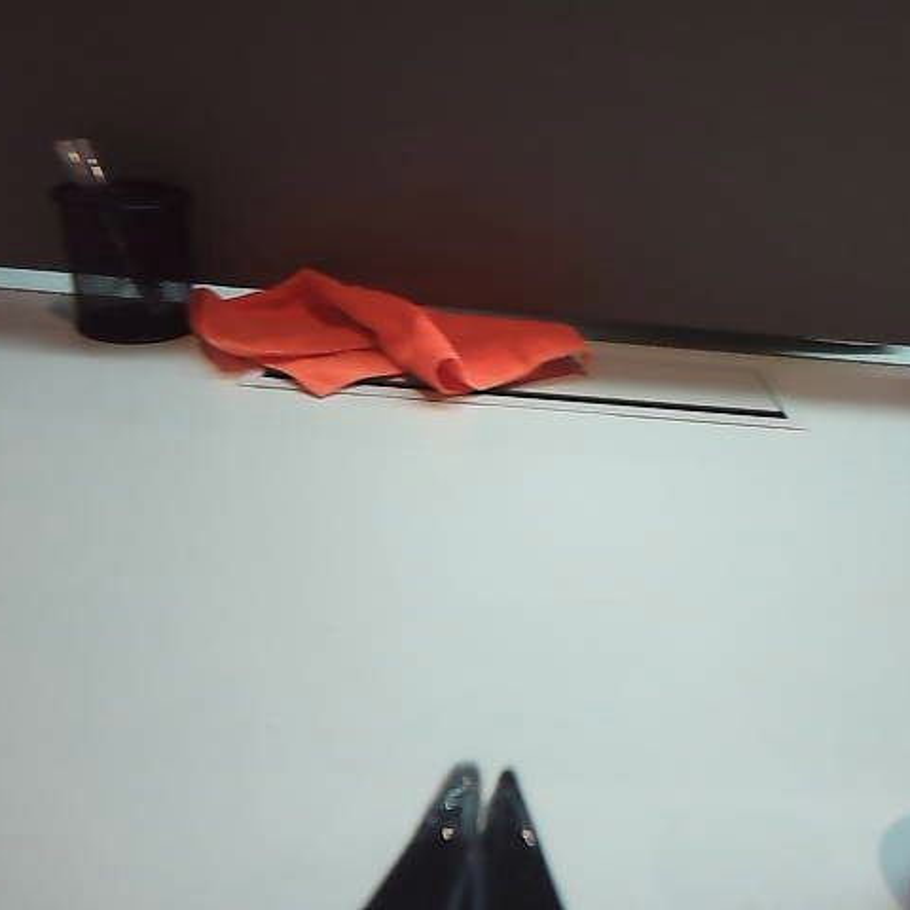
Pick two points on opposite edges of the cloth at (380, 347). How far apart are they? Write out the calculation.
Physical size ≈ 25.8 cm
Edges: (192, 306), (523, 378)
Size in pixels = √((523 - 192)² + (378 - 306)²) = 339 px
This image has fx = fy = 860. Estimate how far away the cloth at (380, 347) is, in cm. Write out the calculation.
Distance from the camera = focal length · physical size / size in pixels = 860 · 25.8 / 339 = 65.5 cm
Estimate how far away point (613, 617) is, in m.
0.40
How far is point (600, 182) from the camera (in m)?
0.67
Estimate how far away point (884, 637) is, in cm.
40.6
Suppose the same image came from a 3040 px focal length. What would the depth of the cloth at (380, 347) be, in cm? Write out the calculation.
Distance from the camera = focal length · physical size / size in pixels = 3040 · 25.8 / 339 = 231.4 cm
